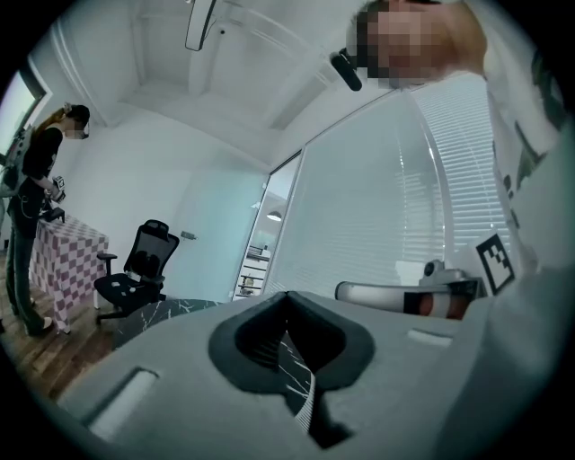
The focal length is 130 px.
Between the spot at (x=320, y=125) and the spot at (x=180, y=189), which is at greater depth?
Answer:
the spot at (x=180, y=189)
What's the z-distance of the spot at (x=285, y=189) from the camera, in centimeters?
Answer:
around 238 centimetres
Which one is closer up, the spot at (x=236, y=153) or the spot at (x=178, y=176)?
Answer:
the spot at (x=178, y=176)
I need to know: is the spot at (x=173, y=264) over 60 centimetres from the camera? True or false?
Answer:
true
The spot at (x=320, y=125) from the spot at (x=285, y=189), distance, in centimeters?
Answer:
around 126 centimetres
